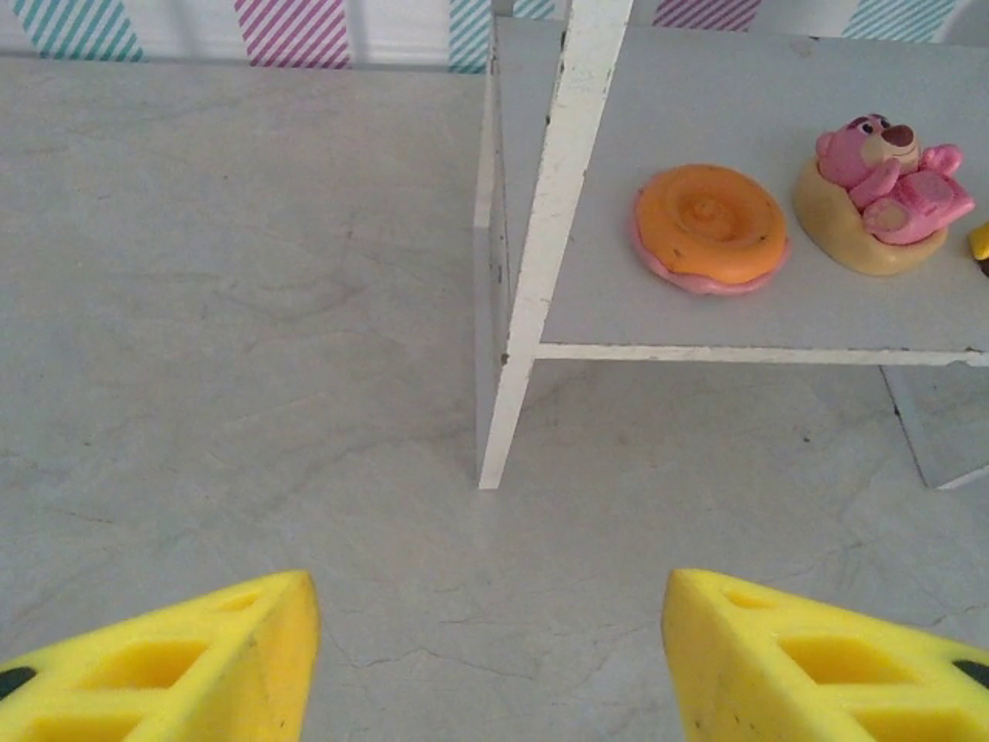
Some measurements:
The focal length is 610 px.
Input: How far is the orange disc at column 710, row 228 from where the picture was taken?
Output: 22.9 centimeters
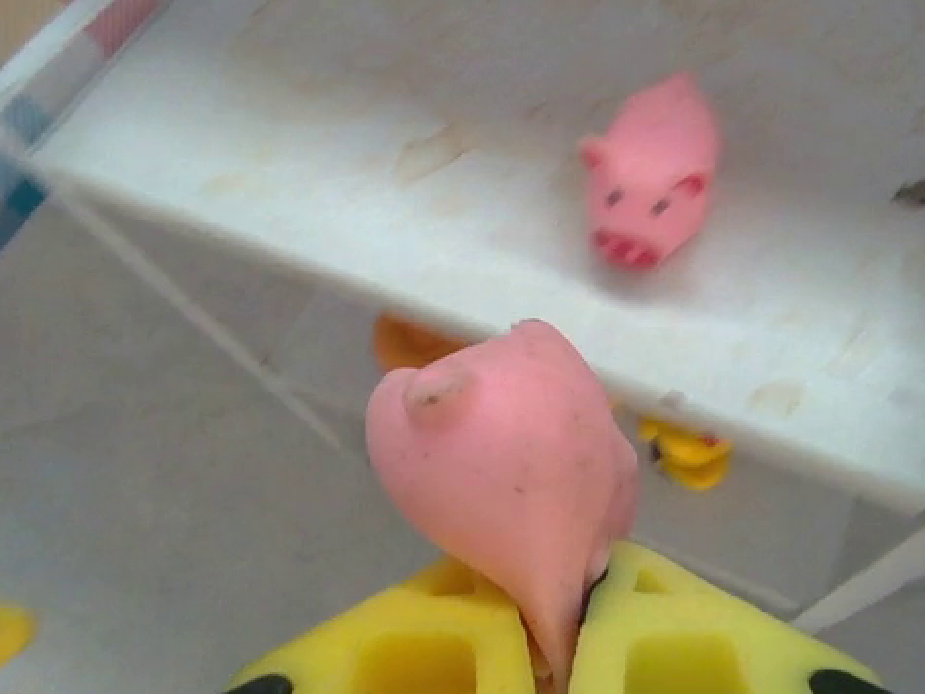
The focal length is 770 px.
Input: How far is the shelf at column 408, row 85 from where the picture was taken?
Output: 24.3 centimeters
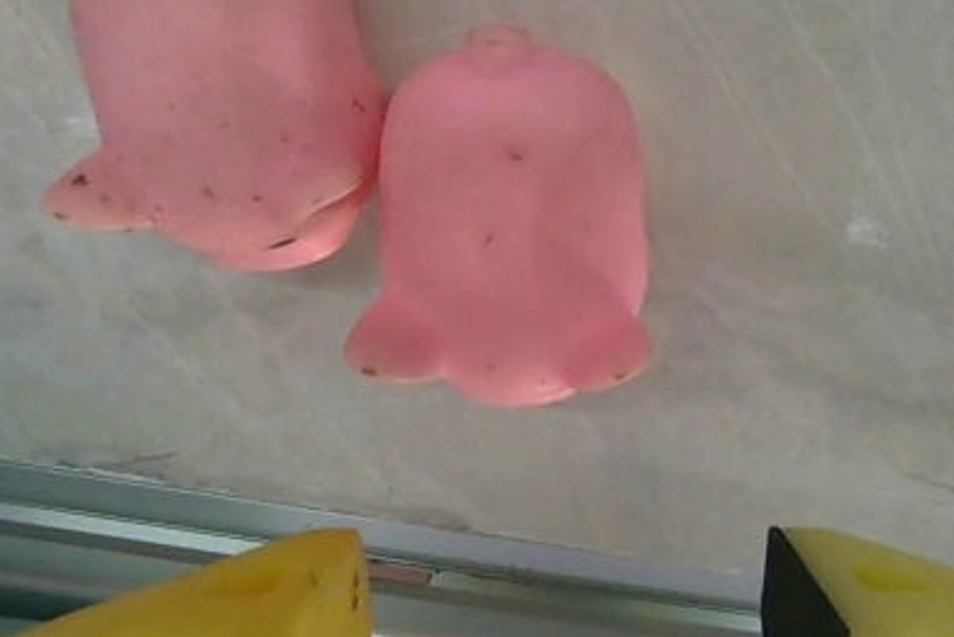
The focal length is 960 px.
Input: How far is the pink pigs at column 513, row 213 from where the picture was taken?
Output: 10.2 centimeters
